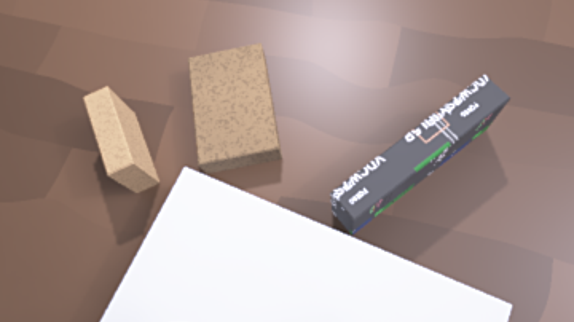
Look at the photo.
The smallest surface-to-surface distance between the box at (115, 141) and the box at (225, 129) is 3 centimeters.
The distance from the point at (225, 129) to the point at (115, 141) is 6 centimeters.
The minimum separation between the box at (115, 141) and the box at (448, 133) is 10 centimeters.
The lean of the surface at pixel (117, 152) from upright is 89°.
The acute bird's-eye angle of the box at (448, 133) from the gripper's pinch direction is 37°.
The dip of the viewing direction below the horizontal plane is 68°.
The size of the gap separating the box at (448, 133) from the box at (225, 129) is 4 centimeters.
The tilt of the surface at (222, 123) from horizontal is 0°.
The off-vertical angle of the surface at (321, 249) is 90°.
